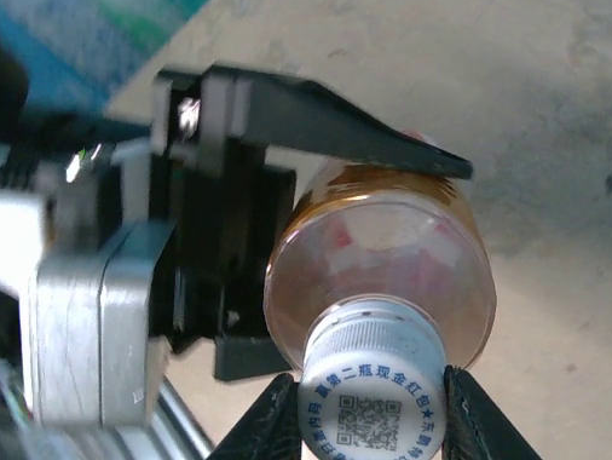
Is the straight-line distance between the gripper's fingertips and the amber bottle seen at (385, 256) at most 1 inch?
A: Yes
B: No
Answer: B
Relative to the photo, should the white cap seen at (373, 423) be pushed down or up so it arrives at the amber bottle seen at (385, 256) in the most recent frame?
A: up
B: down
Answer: A
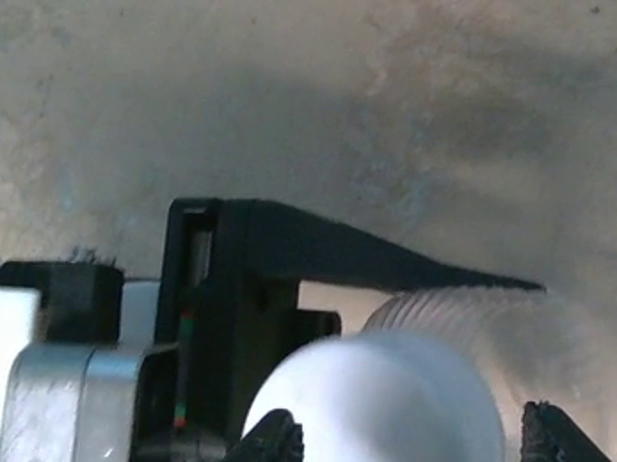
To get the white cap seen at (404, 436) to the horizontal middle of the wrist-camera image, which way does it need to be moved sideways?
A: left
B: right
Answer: A
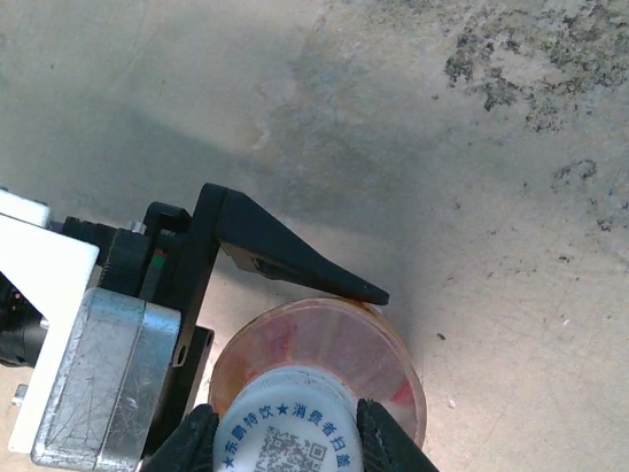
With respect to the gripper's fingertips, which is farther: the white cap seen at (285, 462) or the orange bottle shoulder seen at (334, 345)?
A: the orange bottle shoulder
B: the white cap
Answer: A
